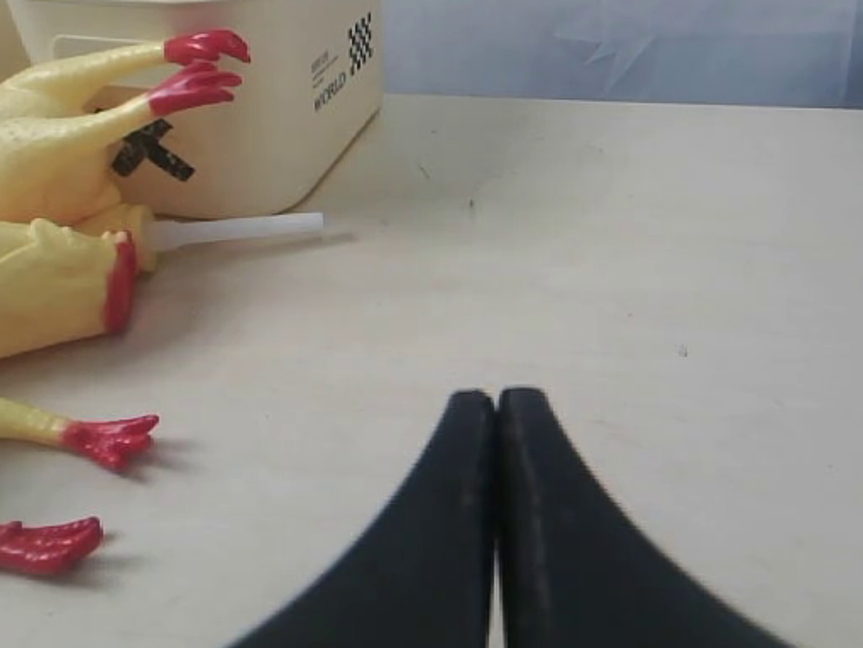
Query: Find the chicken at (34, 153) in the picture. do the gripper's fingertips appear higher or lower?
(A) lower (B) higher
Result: A
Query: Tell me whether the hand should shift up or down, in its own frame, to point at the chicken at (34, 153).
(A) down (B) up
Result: A
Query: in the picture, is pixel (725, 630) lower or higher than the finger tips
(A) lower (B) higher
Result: A
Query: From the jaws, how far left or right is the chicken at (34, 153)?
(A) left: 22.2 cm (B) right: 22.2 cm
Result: A
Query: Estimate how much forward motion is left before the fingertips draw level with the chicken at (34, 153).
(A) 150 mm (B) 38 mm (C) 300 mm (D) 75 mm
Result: C
